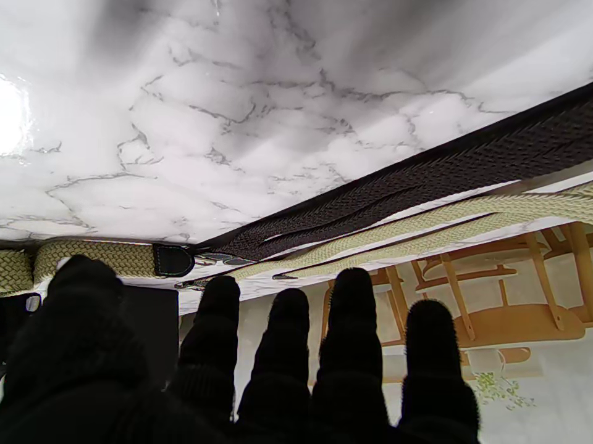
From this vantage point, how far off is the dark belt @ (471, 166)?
21.2 centimetres
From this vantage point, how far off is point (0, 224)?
22.4 centimetres
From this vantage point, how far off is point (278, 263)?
40.9 centimetres
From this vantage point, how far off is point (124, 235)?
27.2 centimetres
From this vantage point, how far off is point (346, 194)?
23.9 centimetres
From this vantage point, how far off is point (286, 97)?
14.6 centimetres
